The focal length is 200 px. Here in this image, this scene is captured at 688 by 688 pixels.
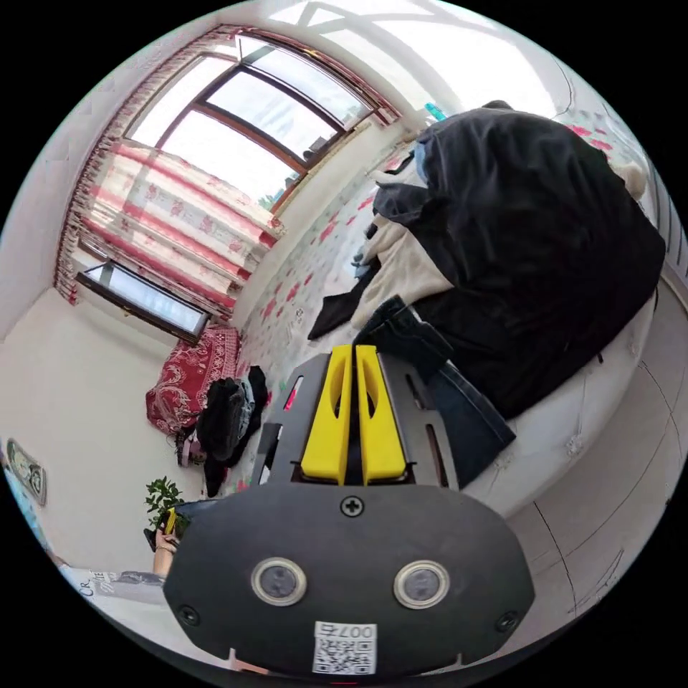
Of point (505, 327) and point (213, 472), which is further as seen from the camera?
point (213, 472)

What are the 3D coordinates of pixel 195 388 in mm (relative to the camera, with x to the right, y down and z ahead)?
(-1671, 387, 1902)

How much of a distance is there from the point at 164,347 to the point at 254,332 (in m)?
1.78

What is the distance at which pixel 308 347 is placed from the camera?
113.8 centimetres

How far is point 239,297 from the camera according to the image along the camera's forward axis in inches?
105.03

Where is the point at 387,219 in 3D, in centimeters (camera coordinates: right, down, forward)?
(19.8, -60.5, 78.6)

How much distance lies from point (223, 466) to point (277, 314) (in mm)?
1534

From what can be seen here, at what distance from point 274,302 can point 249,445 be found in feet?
5.42

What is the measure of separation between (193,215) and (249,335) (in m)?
1.81

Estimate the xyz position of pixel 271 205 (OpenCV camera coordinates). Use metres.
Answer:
(-0.969, -2.003, 2.204)

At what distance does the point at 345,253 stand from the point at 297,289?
2.145 ft

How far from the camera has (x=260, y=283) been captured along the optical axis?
2687 mm

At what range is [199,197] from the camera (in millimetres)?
1664

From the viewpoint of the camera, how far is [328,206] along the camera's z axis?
7.635 feet

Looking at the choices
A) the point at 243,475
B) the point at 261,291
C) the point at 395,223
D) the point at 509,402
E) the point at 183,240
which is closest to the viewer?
the point at 509,402

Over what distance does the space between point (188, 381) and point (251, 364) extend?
0.86m

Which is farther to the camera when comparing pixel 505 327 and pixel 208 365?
pixel 208 365

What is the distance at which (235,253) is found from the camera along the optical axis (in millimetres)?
2283

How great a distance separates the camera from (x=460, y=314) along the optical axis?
503mm

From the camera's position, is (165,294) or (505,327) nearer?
(505,327)

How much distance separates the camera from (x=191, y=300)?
233.6 cm

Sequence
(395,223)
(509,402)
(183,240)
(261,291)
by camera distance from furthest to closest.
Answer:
(261,291) > (183,240) > (395,223) > (509,402)

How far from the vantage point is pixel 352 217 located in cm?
161.3
